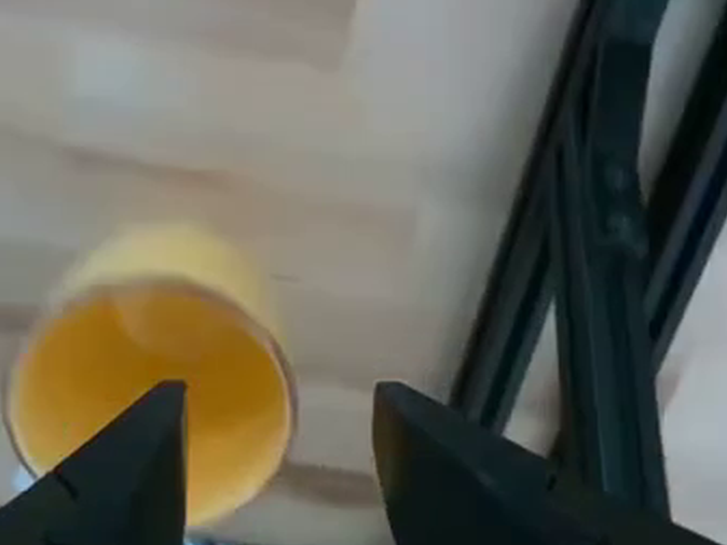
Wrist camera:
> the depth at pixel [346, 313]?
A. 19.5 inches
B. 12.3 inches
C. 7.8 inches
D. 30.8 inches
B. 12.3 inches
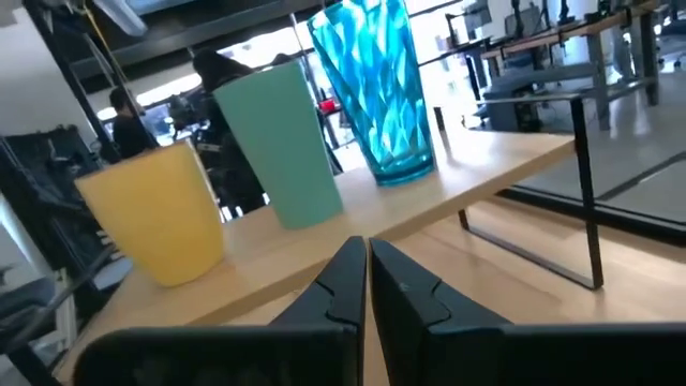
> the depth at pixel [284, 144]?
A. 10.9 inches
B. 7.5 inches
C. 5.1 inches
A. 10.9 inches
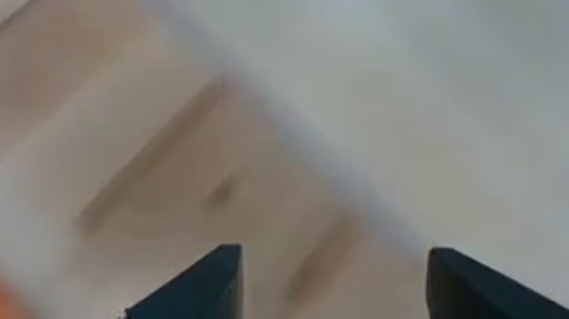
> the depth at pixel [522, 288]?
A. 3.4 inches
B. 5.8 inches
A. 3.4 inches
